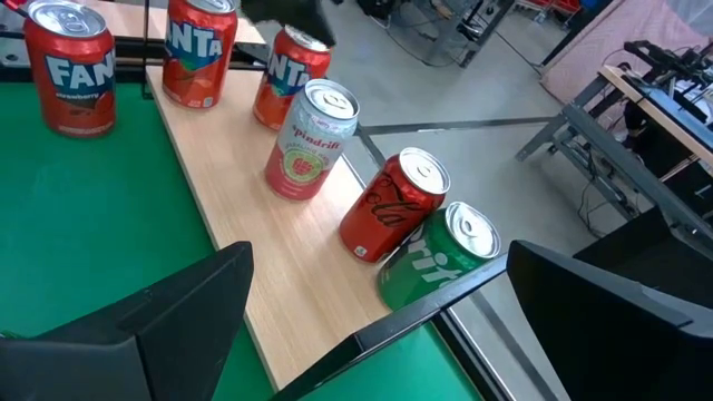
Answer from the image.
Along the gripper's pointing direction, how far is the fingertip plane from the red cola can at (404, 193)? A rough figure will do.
8 in

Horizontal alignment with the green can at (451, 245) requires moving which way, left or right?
Right

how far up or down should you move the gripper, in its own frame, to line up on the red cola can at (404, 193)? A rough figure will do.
2 in down

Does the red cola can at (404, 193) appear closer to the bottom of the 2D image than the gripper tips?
No

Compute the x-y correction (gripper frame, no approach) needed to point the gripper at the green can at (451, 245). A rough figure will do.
3 in right, 3 in down

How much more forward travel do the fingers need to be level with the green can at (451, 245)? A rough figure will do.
6 in

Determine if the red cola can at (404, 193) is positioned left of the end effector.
No

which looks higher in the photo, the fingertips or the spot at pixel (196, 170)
The spot at pixel (196, 170)

